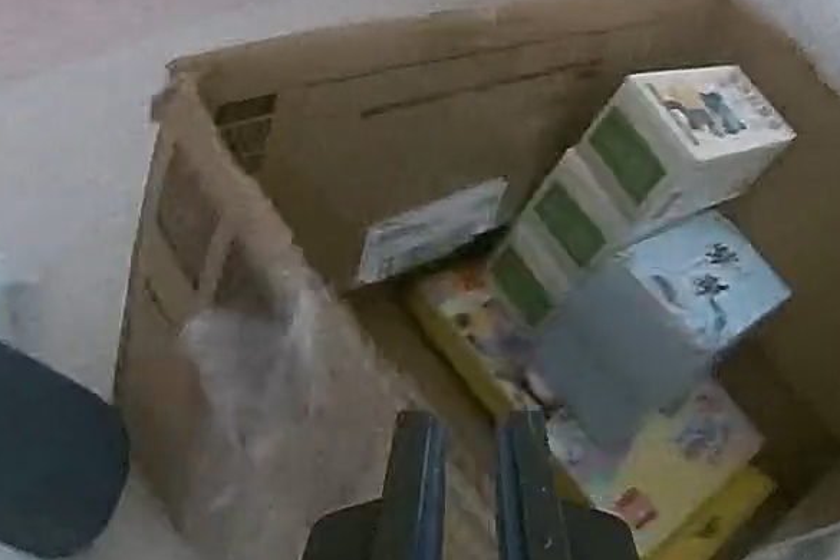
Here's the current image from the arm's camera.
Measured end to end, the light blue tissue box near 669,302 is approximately 11.4 cm.
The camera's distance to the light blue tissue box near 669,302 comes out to 36.1 cm.
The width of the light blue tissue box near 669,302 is 6.3 cm.
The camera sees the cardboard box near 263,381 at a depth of 22.0 cm.
